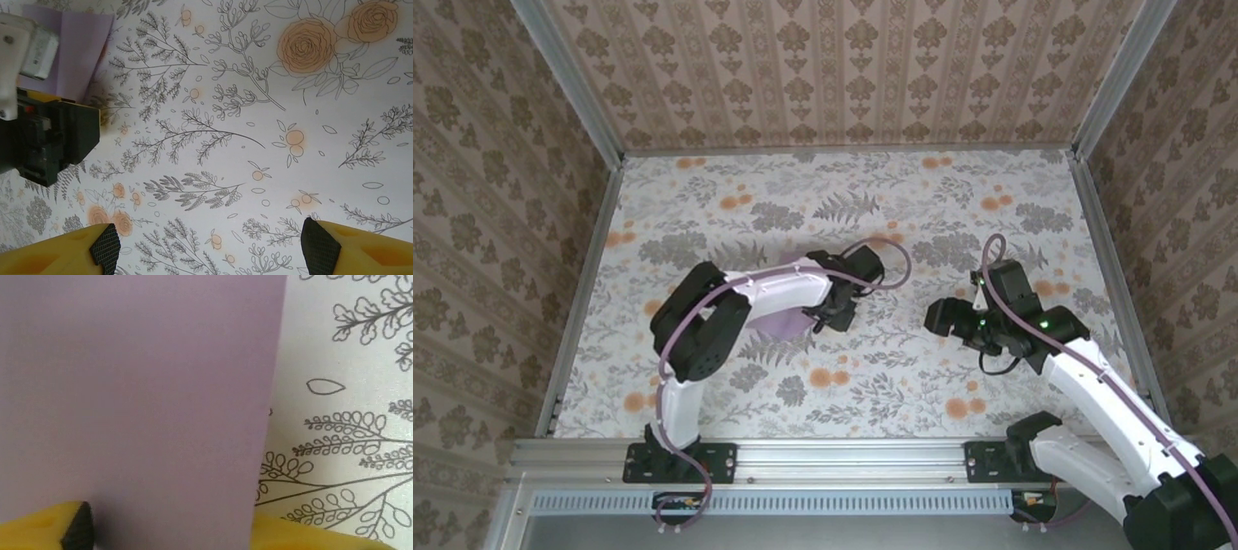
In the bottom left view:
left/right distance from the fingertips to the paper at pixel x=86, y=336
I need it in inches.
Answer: Estimate: 0.6 inches left.
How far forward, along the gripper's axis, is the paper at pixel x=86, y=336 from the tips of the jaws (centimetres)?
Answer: About 0.8 centimetres along the axis.
